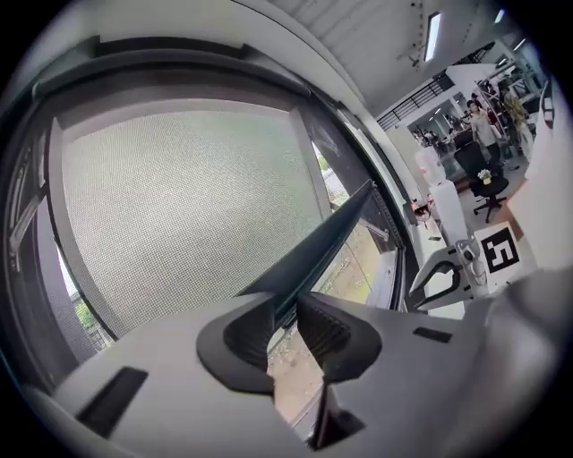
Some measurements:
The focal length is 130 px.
Report the depth value at the surface at (x=245, y=109).
Options: 36.2 centimetres | 76.6 centimetres
Answer: 36.2 centimetres
hey which is further back, the surface at (x=372, y=136) or the surface at (x=394, y=228)
Options: the surface at (x=394, y=228) | the surface at (x=372, y=136)
Answer: the surface at (x=372, y=136)
How far into the scene is the surface at (x=181, y=154), counting from the camera?
Options: 11.8 centimetres | 2.7 centimetres | 24.8 centimetres | 5.7 centimetres
Answer: 24.8 centimetres
